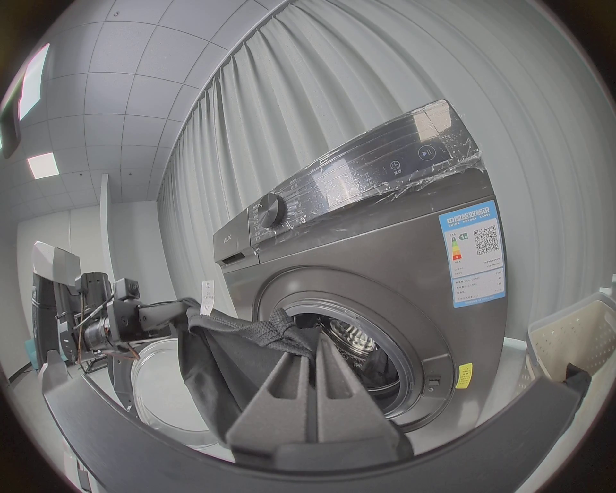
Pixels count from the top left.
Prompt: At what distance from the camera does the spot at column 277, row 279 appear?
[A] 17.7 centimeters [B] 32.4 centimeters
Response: [B] 32.4 centimeters

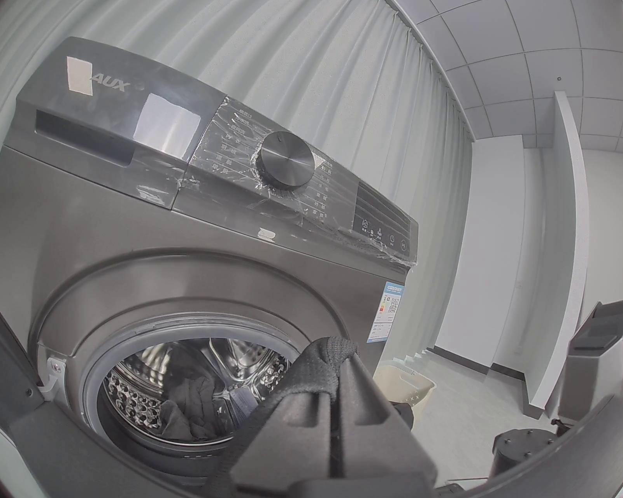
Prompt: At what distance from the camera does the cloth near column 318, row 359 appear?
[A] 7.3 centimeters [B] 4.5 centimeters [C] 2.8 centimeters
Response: [A] 7.3 centimeters

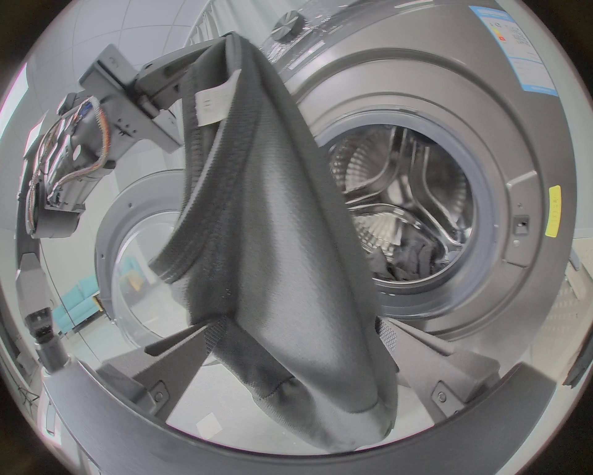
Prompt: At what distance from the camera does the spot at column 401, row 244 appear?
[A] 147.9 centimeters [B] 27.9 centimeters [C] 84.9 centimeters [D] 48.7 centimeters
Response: [D] 48.7 centimeters

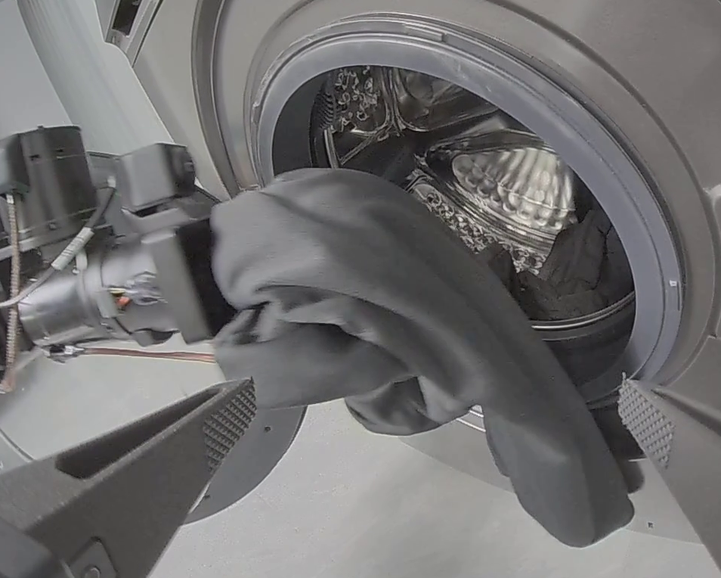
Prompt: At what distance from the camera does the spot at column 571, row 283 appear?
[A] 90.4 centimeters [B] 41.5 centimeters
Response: [B] 41.5 centimeters

